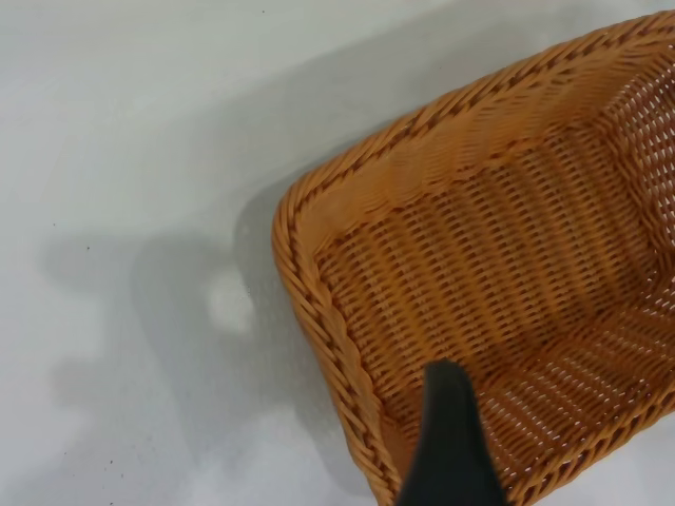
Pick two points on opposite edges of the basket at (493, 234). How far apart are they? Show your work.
Physical size ≈ 21.2 cm
Edge pixels: (456, 90), (601, 456)
Apparent size = √((601 − 456)² + (456 − 90)²) = 394 px
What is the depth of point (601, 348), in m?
0.422
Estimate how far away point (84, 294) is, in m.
0.370
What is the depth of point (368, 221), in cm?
40.5
